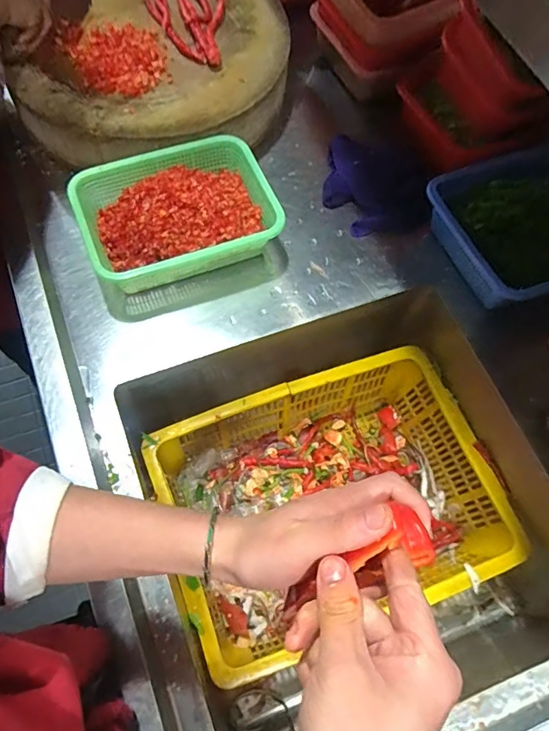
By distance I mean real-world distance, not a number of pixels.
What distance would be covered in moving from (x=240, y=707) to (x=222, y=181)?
2.605 ft

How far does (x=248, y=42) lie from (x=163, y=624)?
85.8cm

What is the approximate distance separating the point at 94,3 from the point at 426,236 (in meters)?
0.651

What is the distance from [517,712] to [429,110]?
0.835 m

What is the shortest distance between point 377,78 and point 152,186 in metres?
0.424

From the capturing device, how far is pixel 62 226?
2.522 feet

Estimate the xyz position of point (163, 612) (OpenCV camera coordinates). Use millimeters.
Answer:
(-130, 289, 535)

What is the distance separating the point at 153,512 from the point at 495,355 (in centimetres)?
59.0

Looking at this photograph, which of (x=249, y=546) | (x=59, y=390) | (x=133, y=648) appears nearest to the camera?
(x=249, y=546)

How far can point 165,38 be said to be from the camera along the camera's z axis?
78.2 cm

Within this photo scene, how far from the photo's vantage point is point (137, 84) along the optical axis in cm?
75.5

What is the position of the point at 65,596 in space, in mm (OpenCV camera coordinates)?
(-291, 324, 633)

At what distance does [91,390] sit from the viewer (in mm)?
643

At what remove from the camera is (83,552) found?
310 mm

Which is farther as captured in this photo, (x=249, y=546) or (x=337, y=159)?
(x=337, y=159)

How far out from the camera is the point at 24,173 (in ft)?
2.681

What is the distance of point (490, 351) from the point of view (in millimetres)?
740

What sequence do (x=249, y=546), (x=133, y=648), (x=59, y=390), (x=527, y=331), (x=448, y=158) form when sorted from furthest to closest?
(x=448, y=158) > (x=527, y=331) > (x=59, y=390) > (x=133, y=648) > (x=249, y=546)

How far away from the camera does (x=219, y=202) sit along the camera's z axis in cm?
70.9

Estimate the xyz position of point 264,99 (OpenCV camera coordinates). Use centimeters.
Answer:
(-1.9, -40.6, 77.9)

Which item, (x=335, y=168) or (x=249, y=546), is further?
(x=335, y=168)

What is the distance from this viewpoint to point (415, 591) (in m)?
0.248
